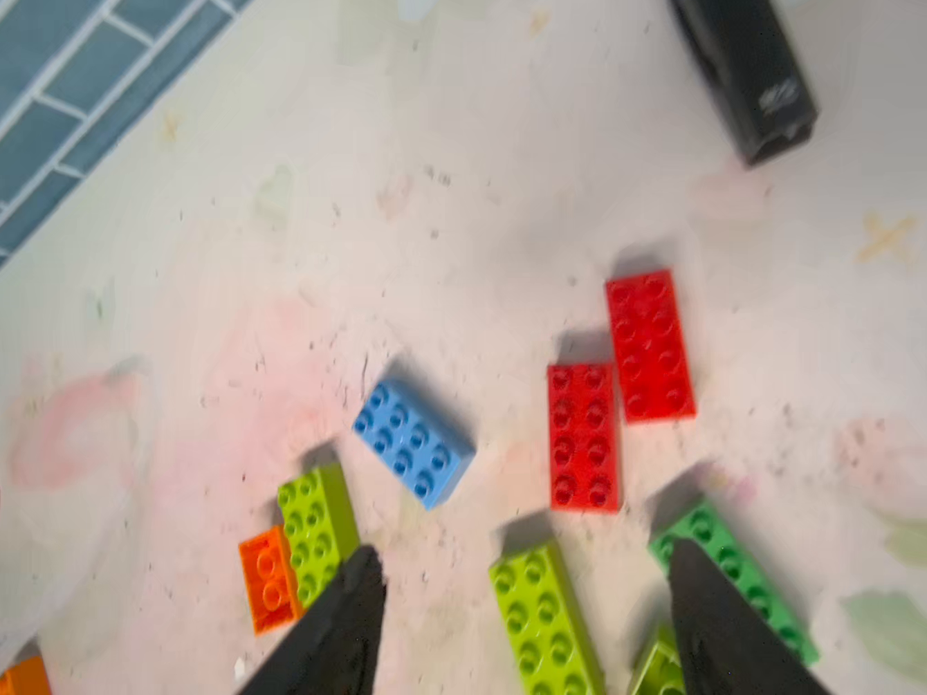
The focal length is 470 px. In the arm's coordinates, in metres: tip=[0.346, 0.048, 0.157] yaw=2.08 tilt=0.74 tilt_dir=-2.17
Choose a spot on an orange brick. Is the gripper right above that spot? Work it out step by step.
Orange brick: at (265, 552)
Spot straight below the gripper: (624, 461)
Offset right in the picture: about -0.211 m
Offset up in the picture: about -0.061 m
Picture right, in the arm's axes = (cos(yaw), sin(yaw)) = (cos(2.08), sin(2.08)) = (-0.487, 0.873)
Picture up, in the arm's axes = (-sin(yaw), cos(yaw)) = (-0.873, -0.487)
Move = offset right * picture right + offset up * picture up = -0.211 * (-0.487, 0.873) + (-0.061) * (-0.873, -0.487) = (0.156, -0.154) m
New position = tip + move = (0.346, 0.048) + (0.156, -0.154) = (0.502, -0.106) m
Length of the move = sqrt(0.156^2 + (-0.154)^2) = 0.219 m
Lined up (within 0.02 m)? 0.219 >= 0.02, so no
